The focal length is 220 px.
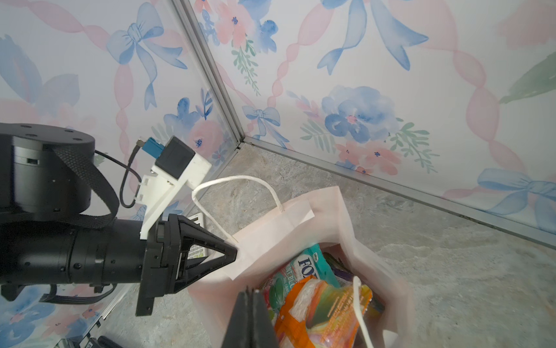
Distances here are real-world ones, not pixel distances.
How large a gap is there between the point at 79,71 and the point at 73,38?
52 mm

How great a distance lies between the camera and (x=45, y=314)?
43.4cm

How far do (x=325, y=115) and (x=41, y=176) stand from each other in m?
0.501

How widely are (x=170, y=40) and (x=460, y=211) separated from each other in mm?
736

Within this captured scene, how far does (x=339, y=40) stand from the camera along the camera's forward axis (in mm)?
401

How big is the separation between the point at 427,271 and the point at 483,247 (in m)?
0.105

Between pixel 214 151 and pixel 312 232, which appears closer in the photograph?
pixel 312 232

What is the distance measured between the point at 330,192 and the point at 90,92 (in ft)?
1.614

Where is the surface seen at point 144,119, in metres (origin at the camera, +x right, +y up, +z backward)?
(-0.333, 0.127, -0.508)

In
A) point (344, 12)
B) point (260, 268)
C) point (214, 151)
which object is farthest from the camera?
point (214, 151)

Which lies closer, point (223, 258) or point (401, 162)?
point (223, 258)

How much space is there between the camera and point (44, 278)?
0.157 meters

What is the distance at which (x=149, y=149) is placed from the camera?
195mm

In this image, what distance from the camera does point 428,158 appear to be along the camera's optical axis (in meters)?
0.475

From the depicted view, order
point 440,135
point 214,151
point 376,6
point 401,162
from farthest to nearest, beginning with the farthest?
point 214,151, point 401,162, point 440,135, point 376,6

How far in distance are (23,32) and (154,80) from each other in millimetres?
225

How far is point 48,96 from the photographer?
0.348m

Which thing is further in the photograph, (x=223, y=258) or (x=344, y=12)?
(x=344, y=12)

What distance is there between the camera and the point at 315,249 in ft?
1.180

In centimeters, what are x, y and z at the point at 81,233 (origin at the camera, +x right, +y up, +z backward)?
(-17.4, -4.9, -17.3)

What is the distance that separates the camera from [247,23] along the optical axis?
1.535ft

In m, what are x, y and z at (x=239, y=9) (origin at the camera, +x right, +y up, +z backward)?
(-0.082, 0.318, -0.452)

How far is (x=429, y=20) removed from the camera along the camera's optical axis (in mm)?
328
